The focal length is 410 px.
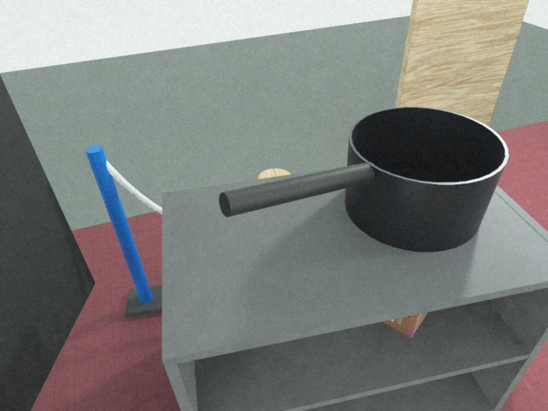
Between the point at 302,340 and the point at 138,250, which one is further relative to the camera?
the point at 138,250

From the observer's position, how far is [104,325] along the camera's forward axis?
76.9 centimetres

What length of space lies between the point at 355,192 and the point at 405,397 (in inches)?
14.43

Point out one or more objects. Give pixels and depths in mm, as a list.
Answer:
- pot (398, 198): 426 mm

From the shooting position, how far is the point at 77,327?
0.768m

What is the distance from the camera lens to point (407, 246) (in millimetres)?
460

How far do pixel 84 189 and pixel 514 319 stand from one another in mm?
2643

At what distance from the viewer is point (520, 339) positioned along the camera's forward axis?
538 millimetres

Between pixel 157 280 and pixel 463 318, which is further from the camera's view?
pixel 157 280

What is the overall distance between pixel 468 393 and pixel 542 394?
117mm

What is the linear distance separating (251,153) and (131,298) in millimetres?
2226

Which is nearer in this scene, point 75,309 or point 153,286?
point 75,309

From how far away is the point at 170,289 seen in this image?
1.412 feet

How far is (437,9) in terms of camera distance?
210.0 centimetres

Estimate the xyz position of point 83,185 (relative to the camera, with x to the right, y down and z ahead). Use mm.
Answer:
(-1245, -132, 2712)

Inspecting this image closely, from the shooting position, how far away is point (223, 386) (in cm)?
50.3

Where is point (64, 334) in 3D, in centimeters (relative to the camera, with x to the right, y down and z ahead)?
(-31.5, 19.4, 62.3)

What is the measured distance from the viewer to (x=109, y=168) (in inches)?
23.86
